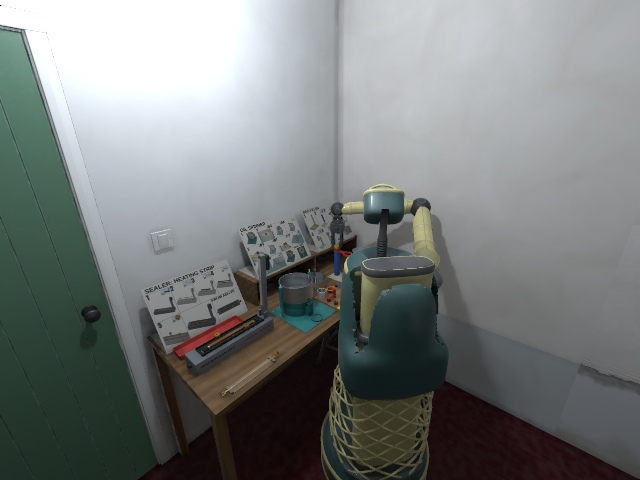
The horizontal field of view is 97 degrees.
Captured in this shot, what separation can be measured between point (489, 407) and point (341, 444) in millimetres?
1082

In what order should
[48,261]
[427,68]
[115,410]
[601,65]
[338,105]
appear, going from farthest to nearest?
1. [338,105]
2. [427,68]
3. [115,410]
4. [601,65]
5. [48,261]

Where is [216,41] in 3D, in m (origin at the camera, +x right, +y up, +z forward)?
(-0.472, 0.906, 1.297)

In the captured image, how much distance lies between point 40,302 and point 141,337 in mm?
411

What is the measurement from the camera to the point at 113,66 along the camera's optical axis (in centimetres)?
104.3

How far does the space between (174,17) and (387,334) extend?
148.9 cm

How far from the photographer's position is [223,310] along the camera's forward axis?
1438mm

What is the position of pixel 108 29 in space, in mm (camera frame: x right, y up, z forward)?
(-752, 749, 1011)

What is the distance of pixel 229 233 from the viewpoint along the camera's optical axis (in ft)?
5.137

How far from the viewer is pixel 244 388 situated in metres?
1.059

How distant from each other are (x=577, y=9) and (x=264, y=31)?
1378 millimetres

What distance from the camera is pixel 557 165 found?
1.330 m

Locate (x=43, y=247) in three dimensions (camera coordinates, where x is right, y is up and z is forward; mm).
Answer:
(-989, -27, 1017)

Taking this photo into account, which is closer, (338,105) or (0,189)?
(0,189)

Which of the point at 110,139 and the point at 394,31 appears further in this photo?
the point at 394,31

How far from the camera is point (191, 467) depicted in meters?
1.544

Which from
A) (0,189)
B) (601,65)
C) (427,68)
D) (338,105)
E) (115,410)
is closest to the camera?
(0,189)

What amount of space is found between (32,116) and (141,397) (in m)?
1.264

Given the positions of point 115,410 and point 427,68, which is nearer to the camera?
point 115,410

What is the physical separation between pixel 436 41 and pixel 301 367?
7.496 ft

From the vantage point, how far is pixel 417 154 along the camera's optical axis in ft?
5.712

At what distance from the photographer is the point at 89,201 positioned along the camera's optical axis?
107.4 cm

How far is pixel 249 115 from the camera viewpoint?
4.933 feet
